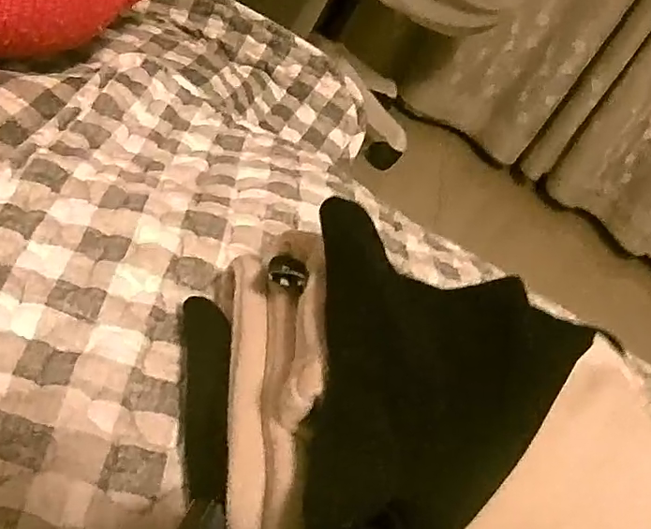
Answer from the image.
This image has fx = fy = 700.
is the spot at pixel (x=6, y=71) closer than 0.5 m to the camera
yes

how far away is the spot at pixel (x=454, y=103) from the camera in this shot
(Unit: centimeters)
186.7 cm

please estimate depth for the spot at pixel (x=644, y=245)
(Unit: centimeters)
192.8 cm

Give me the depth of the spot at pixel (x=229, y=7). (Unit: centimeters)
53.9 cm

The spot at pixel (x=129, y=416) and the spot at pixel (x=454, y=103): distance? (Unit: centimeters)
178.3 cm

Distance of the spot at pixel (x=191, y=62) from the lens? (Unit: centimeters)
46.3 cm

